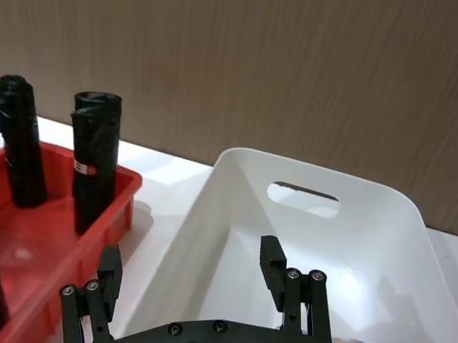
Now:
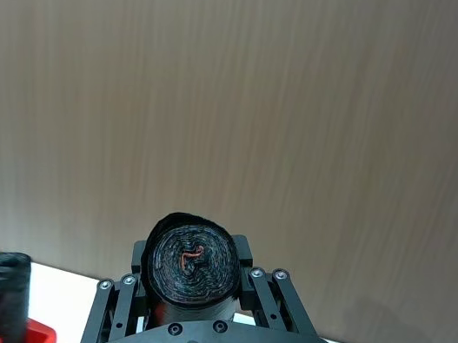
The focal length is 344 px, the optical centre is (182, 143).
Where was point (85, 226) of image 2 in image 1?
[159, 98]
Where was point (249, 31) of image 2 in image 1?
out of view
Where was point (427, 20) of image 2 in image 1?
out of view
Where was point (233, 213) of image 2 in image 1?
[318, 81]
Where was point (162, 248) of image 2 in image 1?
moved
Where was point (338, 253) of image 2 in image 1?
[432, 127]
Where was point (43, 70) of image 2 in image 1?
out of view
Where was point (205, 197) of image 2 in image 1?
[289, 63]
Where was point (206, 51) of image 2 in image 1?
out of view
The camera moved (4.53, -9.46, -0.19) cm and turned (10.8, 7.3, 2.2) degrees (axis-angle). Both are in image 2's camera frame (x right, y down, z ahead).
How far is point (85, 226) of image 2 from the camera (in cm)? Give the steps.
Match in image 1: (159, 98)
Lens distortion: small
Corrected for the turn = (159, 98) rotated by (-10.8, -7.3, -2.2) degrees = (114, 165)
Parallax in y = 165 - 226 = -61 px
Pixels from centre = 165 - 143 = 22 px
Depth = (focal length * move down - pixels from centre * move ahead) / parallax = (344 * (-9.46) - 22 * (-0.19)) / (-61) = (-3254.24 - (-4.18)) / (-61) = -3250.06 / (-61) = 53.3 cm
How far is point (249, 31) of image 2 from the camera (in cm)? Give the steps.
Match in image 1: out of view, so can't triangulate
Depth ≈ 38.8 cm
